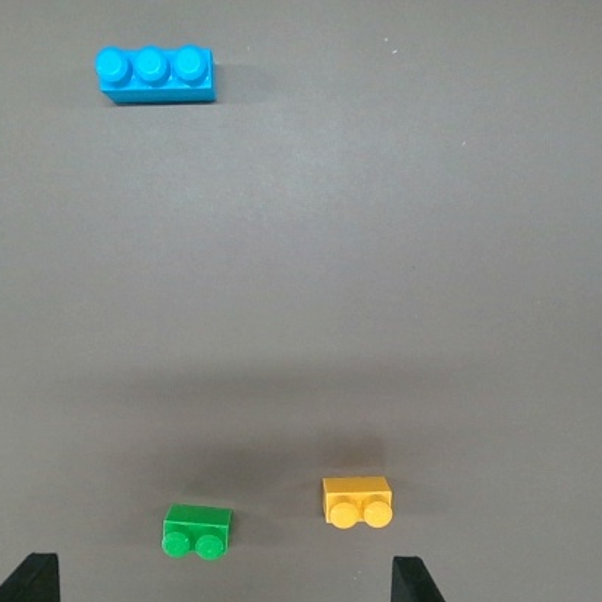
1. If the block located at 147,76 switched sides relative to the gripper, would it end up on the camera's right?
Yes.
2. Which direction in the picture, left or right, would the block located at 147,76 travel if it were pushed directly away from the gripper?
Left.
